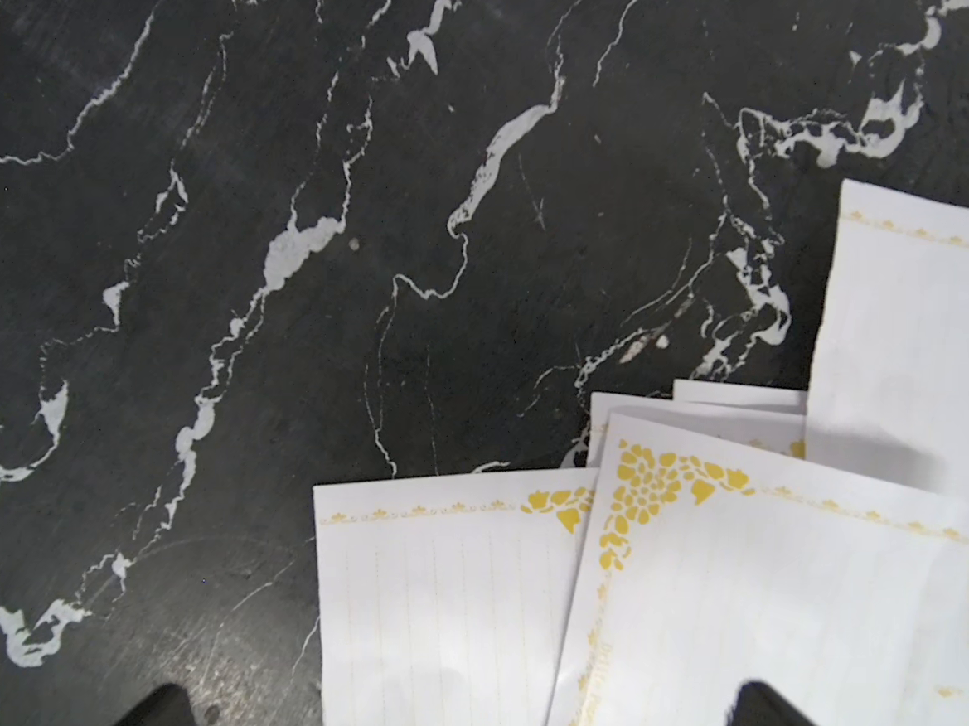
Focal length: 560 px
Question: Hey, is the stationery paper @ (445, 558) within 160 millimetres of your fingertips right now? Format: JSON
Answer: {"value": true}

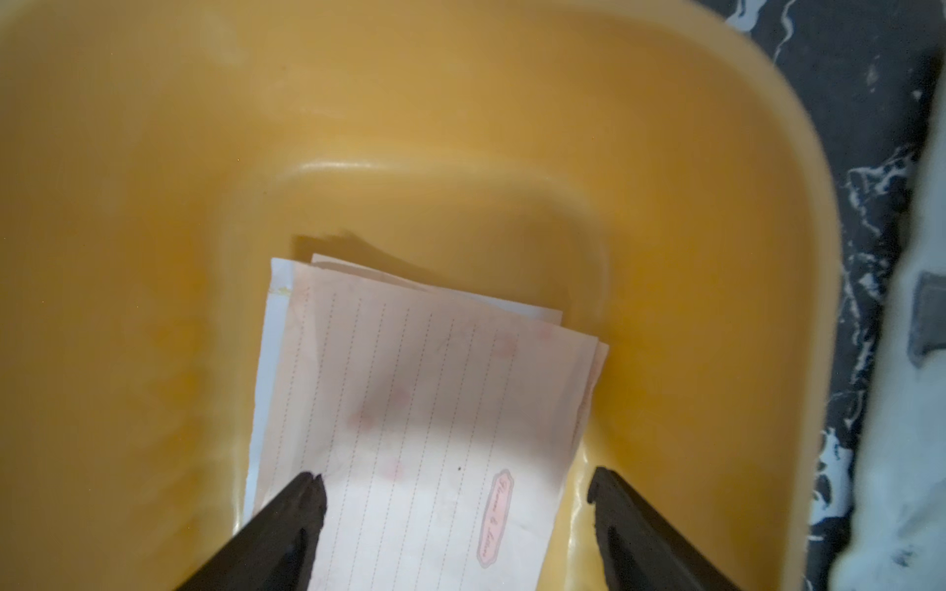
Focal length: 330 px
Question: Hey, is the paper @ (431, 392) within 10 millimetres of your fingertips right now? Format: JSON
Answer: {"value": false}

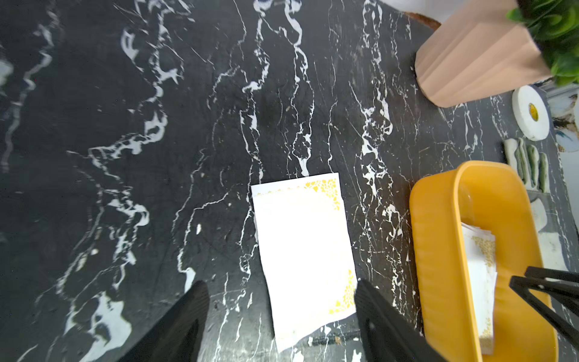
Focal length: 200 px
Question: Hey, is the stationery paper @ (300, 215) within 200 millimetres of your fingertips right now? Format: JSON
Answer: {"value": true}

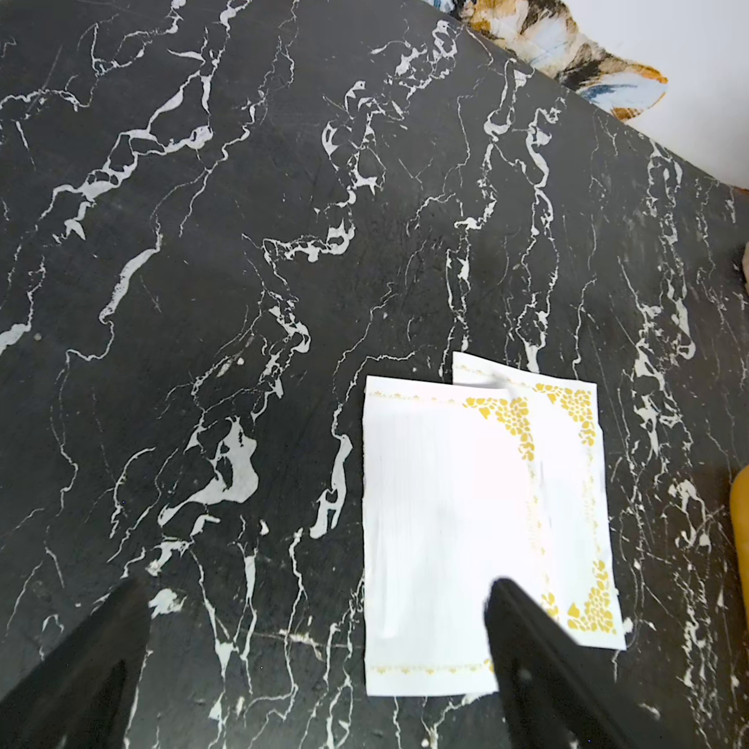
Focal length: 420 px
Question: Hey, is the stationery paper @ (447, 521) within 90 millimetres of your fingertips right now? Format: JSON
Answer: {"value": false}

